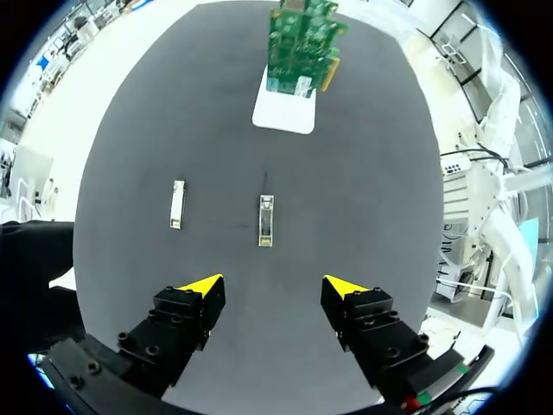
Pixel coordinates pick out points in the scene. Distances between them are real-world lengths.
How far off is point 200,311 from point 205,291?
14mm

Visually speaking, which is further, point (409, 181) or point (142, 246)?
point (409, 181)

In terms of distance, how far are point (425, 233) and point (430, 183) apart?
92mm

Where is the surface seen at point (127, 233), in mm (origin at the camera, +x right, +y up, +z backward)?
(-212, -31, -189)

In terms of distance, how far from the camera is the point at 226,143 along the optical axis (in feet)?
0.704

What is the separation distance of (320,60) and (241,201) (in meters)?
0.178

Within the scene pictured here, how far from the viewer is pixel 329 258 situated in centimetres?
21.3

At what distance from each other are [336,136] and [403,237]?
180 millimetres

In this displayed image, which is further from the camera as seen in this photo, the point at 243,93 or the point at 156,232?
the point at 243,93

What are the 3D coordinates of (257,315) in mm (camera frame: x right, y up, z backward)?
(-25, -129, -198)

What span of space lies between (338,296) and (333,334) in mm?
180

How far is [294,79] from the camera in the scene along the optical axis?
0.526ft

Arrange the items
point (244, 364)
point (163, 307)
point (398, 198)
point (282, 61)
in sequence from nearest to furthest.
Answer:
1. point (163, 307)
2. point (282, 61)
3. point (244, 364)
4. point (398, 198)

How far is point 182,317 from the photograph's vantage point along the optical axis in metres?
0.064

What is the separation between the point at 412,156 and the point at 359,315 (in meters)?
0.300

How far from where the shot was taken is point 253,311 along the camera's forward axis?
198mm

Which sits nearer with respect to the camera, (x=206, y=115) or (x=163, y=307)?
(x=163, y=307)

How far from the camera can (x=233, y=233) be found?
0.205m

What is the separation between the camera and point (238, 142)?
0.709 feet

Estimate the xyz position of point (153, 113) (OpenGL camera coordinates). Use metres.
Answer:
(-0.199, 0.154, -0.208)

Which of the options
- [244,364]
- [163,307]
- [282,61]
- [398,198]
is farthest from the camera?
[398,198]

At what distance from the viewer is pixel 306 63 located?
13.5cm

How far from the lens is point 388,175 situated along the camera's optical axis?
0.233m
